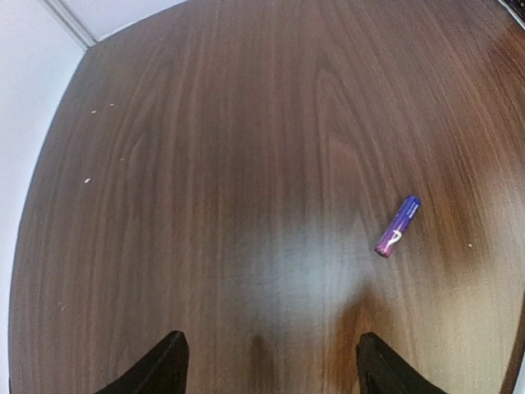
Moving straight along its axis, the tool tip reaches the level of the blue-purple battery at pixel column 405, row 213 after 0.08 m.
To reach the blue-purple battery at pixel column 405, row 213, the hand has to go right.
